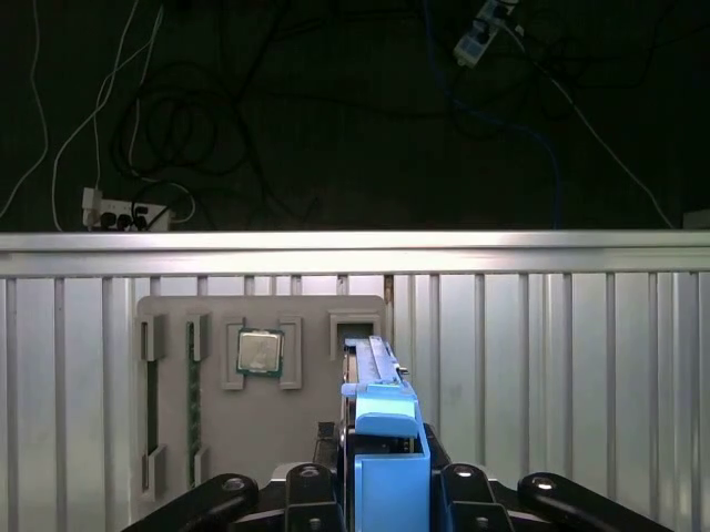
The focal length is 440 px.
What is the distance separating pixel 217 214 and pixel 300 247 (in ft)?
2.91

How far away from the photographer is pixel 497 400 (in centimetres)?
38.1

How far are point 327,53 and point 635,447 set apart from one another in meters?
1.16

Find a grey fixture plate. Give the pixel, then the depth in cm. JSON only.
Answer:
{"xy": [179, 321], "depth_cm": 35.7}

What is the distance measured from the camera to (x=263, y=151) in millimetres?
1192

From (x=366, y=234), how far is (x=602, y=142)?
116.9cm

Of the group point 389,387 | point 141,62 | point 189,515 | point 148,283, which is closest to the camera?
point 189,515

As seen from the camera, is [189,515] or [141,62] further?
[141,62]

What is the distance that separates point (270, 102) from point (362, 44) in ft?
0.98

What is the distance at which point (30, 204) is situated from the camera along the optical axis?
1.16 metres

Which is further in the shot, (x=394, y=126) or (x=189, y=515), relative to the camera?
(x=394, y=126)

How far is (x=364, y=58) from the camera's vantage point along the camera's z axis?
3.947 feet

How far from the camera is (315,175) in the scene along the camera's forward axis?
3.939ft

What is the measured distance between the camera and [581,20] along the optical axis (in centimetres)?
123.4

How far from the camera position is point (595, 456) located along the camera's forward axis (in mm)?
384

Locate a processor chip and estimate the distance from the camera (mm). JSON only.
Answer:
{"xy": [261, 353], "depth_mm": 352}

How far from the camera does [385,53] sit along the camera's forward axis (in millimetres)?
1206

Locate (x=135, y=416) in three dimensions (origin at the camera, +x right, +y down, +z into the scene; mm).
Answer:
(-185, 122, 366)

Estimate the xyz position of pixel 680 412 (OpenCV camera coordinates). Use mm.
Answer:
(291, 126, 388)
